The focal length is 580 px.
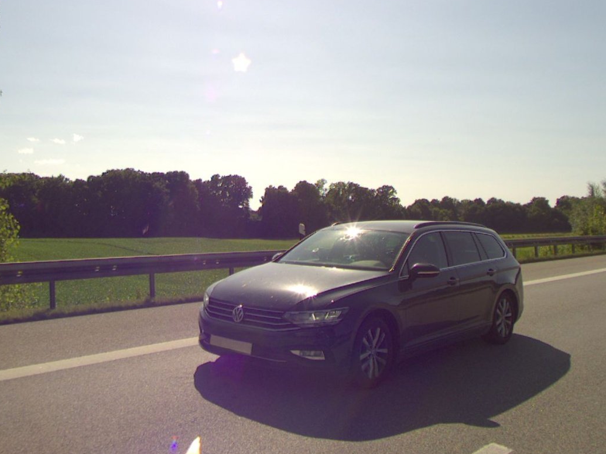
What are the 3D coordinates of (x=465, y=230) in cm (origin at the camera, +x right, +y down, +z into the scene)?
(183, 3, 716)

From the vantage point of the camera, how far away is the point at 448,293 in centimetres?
622

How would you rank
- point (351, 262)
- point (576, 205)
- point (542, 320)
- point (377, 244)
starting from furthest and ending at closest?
point (576, 205) > point (542, 320) > point (377, 244) > point (351, 262)

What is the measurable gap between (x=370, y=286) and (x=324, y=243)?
1.82 m

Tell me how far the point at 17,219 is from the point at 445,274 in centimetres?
808

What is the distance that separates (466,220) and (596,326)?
8.38 feet

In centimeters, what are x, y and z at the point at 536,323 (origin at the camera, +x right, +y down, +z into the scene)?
(319, 129, 892)

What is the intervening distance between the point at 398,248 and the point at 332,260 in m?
2.34

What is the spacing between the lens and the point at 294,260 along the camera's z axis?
22.1ft

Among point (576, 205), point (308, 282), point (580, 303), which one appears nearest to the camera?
point (308, 282)

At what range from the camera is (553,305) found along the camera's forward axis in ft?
35.1

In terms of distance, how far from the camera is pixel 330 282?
5.60 metres

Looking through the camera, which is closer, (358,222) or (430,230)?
(430,230)

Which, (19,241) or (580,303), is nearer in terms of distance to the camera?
(19,241)

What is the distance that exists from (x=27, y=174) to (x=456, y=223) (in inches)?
354

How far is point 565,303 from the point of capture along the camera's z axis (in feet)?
36.2

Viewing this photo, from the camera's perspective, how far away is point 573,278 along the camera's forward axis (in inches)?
617

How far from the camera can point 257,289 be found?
599 cm

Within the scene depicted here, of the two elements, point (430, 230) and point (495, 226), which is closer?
point (430, 230)

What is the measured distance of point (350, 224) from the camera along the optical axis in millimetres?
7430

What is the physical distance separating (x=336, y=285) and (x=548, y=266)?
49.2 ft

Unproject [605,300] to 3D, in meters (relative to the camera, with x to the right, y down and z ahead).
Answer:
(5.33, 1.26, 11.69)

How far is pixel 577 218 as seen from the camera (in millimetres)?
57321
